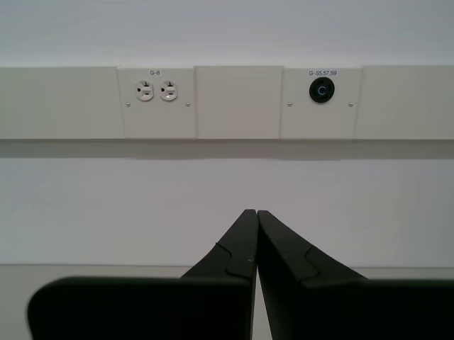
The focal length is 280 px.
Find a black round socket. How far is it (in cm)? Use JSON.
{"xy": [322, 86], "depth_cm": 38.2}
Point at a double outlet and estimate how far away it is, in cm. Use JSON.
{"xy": [144, 88], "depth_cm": 38.4}
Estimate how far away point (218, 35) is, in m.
0.384
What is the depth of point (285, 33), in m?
0.383
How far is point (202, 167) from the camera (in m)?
0.458
